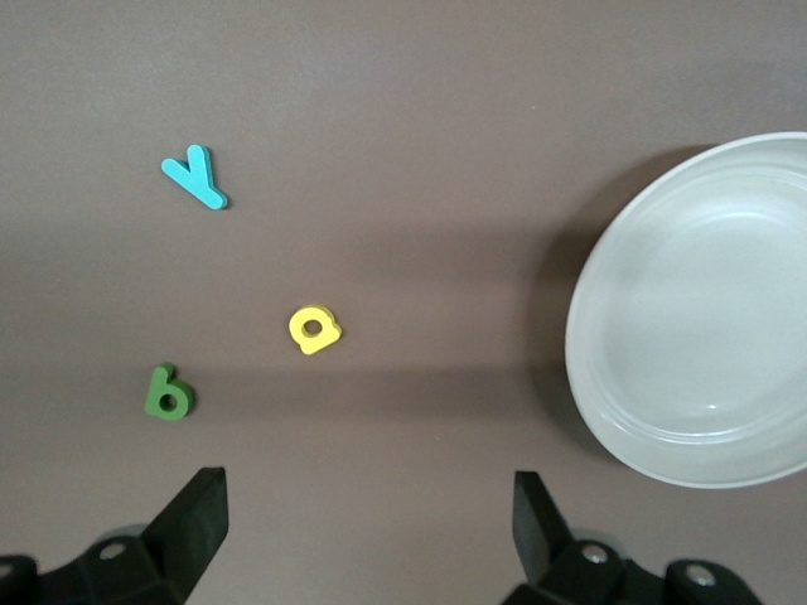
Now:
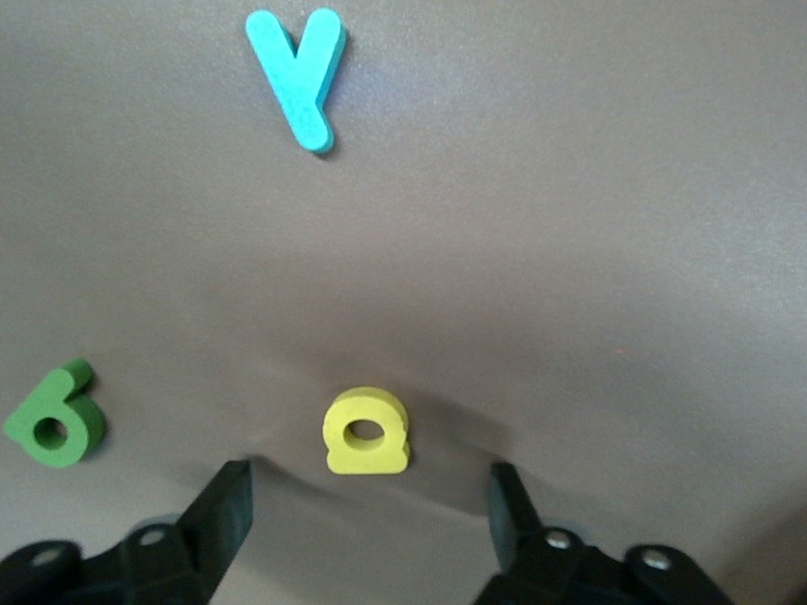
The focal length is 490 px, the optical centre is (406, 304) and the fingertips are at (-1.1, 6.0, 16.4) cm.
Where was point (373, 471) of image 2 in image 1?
[324, 345]
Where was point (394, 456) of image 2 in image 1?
[331, 333]
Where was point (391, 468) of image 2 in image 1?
[332, 339]
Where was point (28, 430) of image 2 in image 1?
[157, 405]
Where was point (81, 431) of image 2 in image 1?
[182, 395]
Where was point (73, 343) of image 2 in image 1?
[155, 354]
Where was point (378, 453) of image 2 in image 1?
[323, 334]
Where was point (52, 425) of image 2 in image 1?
[167, 398]
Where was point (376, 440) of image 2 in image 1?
[319, 328]
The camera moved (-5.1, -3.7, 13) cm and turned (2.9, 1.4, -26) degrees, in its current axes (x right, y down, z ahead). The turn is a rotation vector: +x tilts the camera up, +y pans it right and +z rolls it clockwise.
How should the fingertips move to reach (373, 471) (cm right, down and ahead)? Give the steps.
Match in image 1: (324, 345)
Lens distortion: small
Without the rotation = (324, 345) rotated by (-2.9, -1.4, 26) degrees = (296, 326)
Disparity in y = 326 - 471 = -145 px
Pixels from centre = 326 - 304 = 22 px
Depth = (focal length * move down - pixels from centre * move ahead) / disparity = (490 * (-3.7) - 22 * 13) / (-145) = (-1813 - 286) / (-145) = -2099 / (-145) = 14.5 cm
Right of the camera = (x - centre x) * depth / focal length = (373 - 406) * 14.5 / 490 = -1.0 cm
Down from the camera = (y - centre y) * depth / focal length = (471 - 304) * 14.5 / 490 = 4.9 cm
Offset = (right, down, depth) - fingertips = (-1.0, 4.9, 14.5) - (-1.1, 6.0, 16.4) = (0.1, -1.1, -1.9) cm
Between the fingers? maybe
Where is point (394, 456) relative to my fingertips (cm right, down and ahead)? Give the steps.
Match in image 1: (331, 333)
Lens distortion: small
Without the rotation = (331, 333) rotated by (-2.9, -1.4, 26) degrees = (308, 318)
Disparity in y = 318 - 456 = -138 px
Pixels from centre = 318 - 304 = 14 px
Depth = (focal length * move down - pixels from centre * move ahead) / disparity = (490 * (-3.7) - 14 * 13) / (-138) = (-1813 - 182) / (-138) = -1995 / (-138) = 14.5 cm
Right of the camera = (x - centre x) * depth / focal length = (394 - 406) * 14.5 / 490 = -0.4 cm
Down from the camera = (y - centre y) * depth / focal length = (456 - 304) * 14.5 / 490 = 4.5 cm
Offset = (right, down, depth) - fingertips = (-0.4, 4.5, 14.5) - (-1.1, 6.0, 16.4) = (0.7, -1.5, -1.9) cm
Between the fingers? maybe
